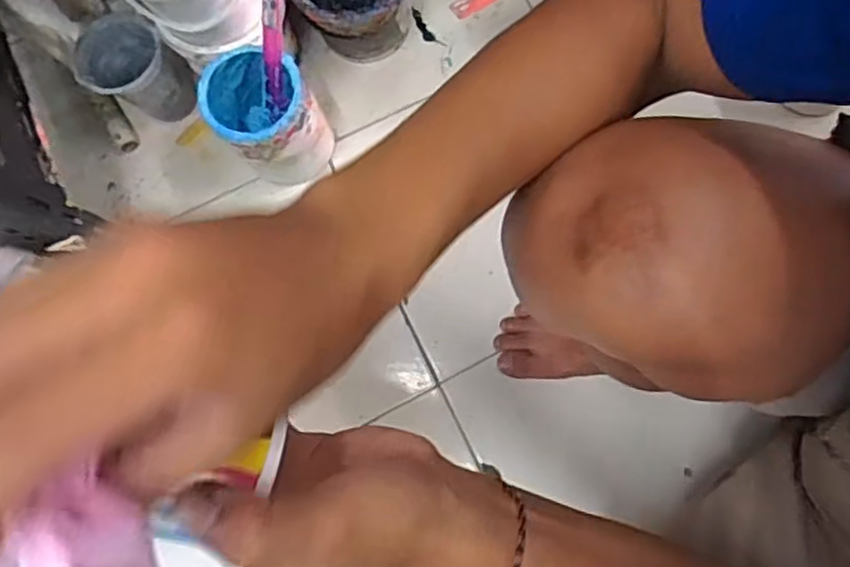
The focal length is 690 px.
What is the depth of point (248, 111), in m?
0.677
